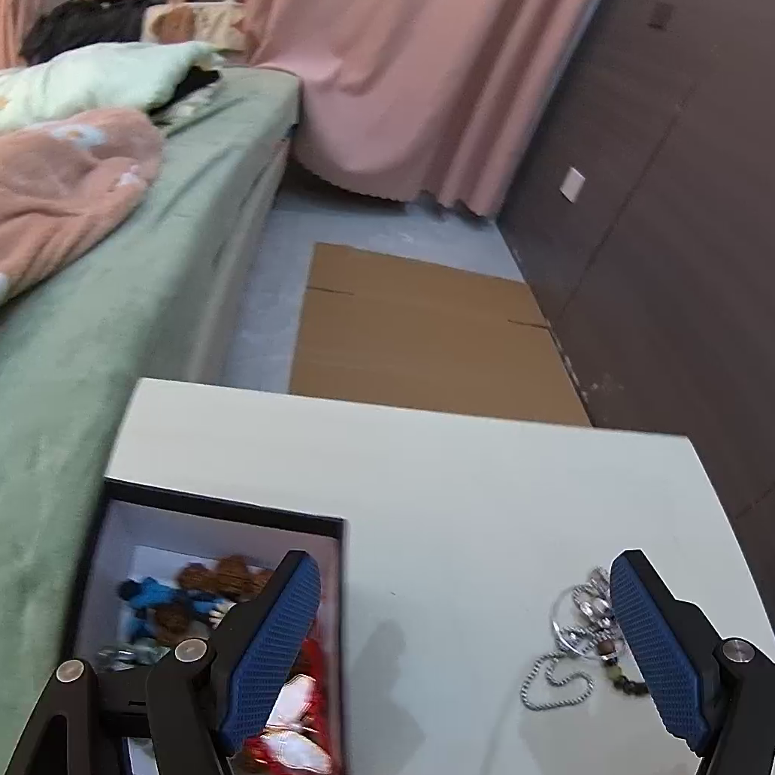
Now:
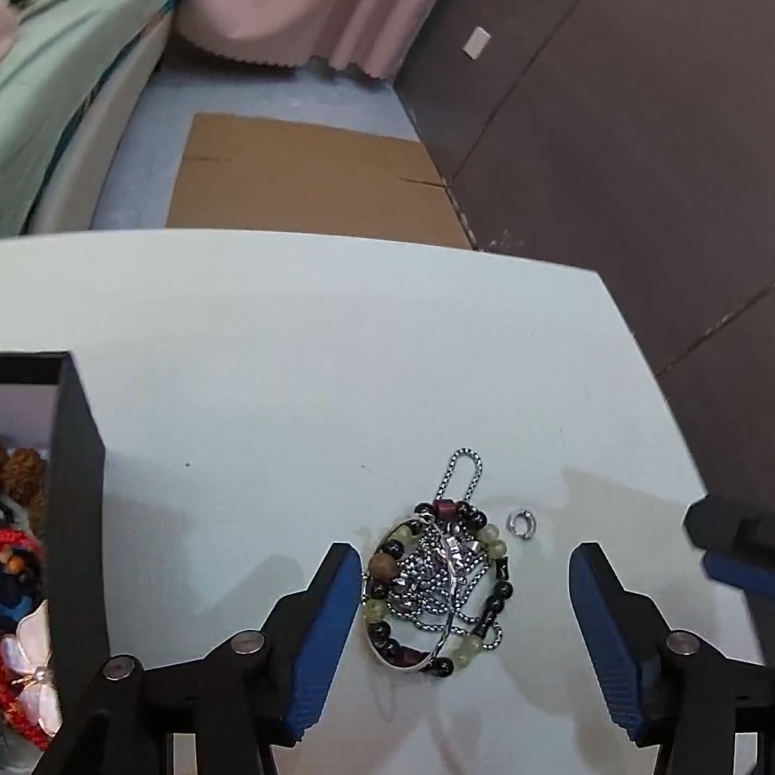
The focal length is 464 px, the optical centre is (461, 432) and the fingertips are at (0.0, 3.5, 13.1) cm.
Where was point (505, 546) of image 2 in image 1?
[616, 654]
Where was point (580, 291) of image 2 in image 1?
[676, 459]
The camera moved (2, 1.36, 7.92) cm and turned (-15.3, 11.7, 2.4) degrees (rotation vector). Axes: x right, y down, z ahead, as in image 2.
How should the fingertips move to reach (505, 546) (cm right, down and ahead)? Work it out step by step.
Same point in image 1: (616, 654)
Lens distortion: too large to triangulate
Estimated depth ~ 18.4 cm
Right of the camera = (x - centre x) * depth / focal length = (505 - 461) * 18.4 / 464 = 1.7 cm
Down from the camera = (y - centre y) * depth / focal length = (546 - 432) * 18.4 / 464 = 4.5 cm
Offset = (right, down, depth) - fingertips = (1.7, 4.5, 18.4) - (0.0, 3.5, 13.1) = (1.7, 1.0, 5.3) cm
Would the fingertips close on that exact spot? no
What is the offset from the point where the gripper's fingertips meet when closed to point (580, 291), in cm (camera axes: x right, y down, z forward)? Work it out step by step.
Same point in image 1: (676, 459)
Lens distortion: too large to triangulate
Estimated depth ~ 30.3 cm
Right of the camera ~ 8.2 cm
Down from the camera ~ -9.7 cm
Offset = (right, down, depth) - fingertips = (8.2, -9.7, 30.3) - (0.0, 3.5, 13.1) = (8.2, -13.2, 17.2) cm
Would the fingertips close on that exact spot? no
